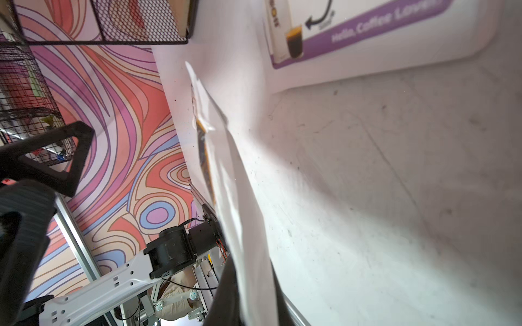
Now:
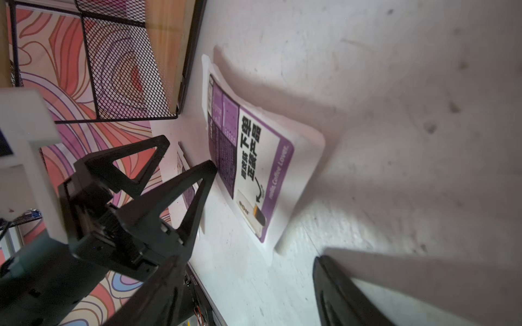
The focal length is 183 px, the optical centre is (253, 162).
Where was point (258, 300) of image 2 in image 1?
[284, 224]
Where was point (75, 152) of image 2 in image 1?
[86, 99]
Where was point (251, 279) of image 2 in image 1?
[278, 205]
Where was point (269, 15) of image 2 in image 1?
out of view
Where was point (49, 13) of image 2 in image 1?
out of view
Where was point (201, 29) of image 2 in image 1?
out of view
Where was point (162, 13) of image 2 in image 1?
out of view
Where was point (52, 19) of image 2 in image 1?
out of view
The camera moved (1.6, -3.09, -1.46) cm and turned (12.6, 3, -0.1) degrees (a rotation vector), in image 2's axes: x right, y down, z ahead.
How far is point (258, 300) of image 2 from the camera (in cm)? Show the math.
In image 1: (284, 224)
Lens distortion: small, but non-square pixels can throw off triangulation
Depth ≈ 17.1 cm
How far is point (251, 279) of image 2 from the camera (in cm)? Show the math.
In image 1: (278, 205)
Lens distortion: small, but non-square pixels can throw off triangulation
Depth ≈ 17.6 cm
